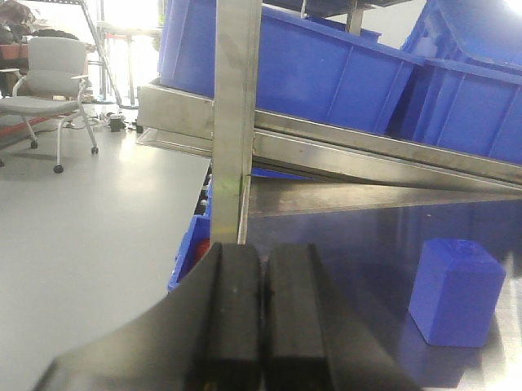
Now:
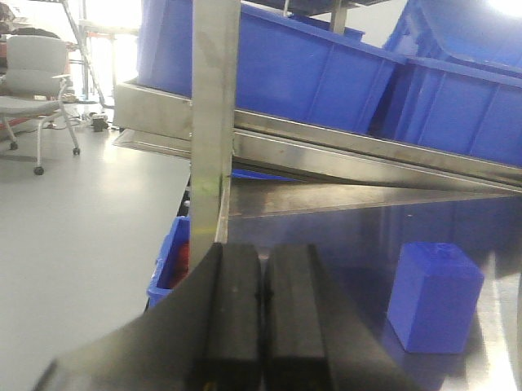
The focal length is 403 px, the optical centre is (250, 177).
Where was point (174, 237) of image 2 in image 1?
[192, 235]
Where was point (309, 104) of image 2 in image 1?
[328, 105]
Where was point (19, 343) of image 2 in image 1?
[40, 336]
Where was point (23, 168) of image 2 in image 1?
[43, 166]
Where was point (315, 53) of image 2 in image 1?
[334, 54]
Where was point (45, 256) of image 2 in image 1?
[64, 252]
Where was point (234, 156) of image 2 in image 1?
[254, 156]
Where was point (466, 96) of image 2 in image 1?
[486, 97]
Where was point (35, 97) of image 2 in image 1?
[54, 97]
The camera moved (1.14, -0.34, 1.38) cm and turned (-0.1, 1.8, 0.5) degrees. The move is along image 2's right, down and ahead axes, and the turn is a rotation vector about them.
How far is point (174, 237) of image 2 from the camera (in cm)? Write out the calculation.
Match in image 1: (192, 235)
Lens distortion: small
With the camera's turn undone = (192, 235) rotated by (0.1, -1.8, -0.5) degrees = (180, 235)
Disparity in x = 180 - 174 = 6 px, too small to triangulate
Depth by eye ≈ 100.1 cm
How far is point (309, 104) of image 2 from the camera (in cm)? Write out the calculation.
Match in image 1: (328, 105)
Lens distortion: small
With the camera's turn undone = (328, 105) rotated by (0.1, -1.8, -0.5) degrees = (314, 104)
Disparity in x = 314 - 309 = 5 px, too small to triangulate
Depth by eye ≈ 72.5 cm
